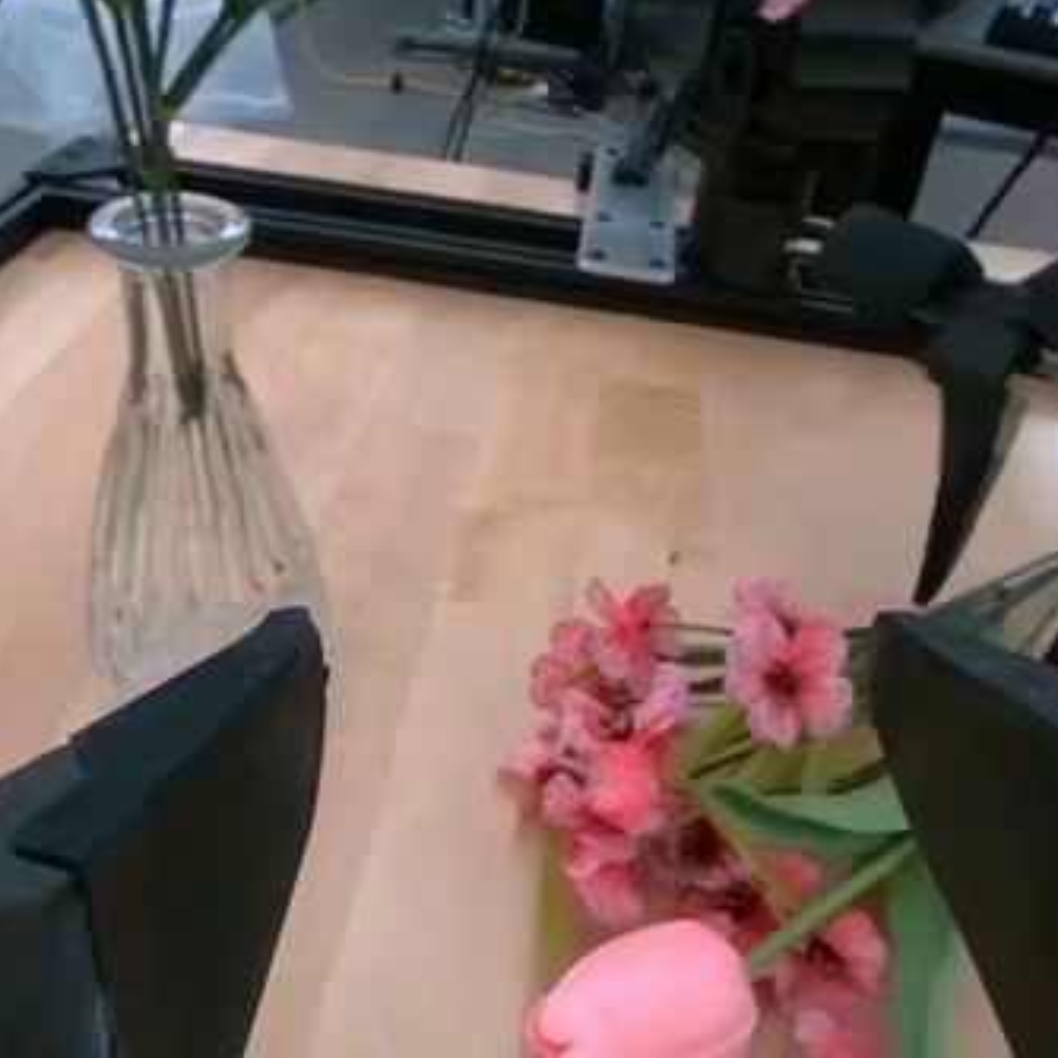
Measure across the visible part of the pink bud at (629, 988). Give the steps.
Physical span ≈ 4.2 cm
Endpoints: (552, 988), (752, 988)
Span in the image = 752 − 552 = 200 px
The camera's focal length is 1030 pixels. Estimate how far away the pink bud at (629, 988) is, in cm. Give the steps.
Depth = focal length × physical span / span in the image = 1030 × 4.2 / 200 = 21.6 cm
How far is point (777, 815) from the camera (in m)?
0.241
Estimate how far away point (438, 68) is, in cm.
361.5
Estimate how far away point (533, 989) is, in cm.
24.4
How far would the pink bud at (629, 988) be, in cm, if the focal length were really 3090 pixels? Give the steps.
Depth = focal length × physical span / span in the image = 3090 × 4.2 / 200 = 64.9 cm
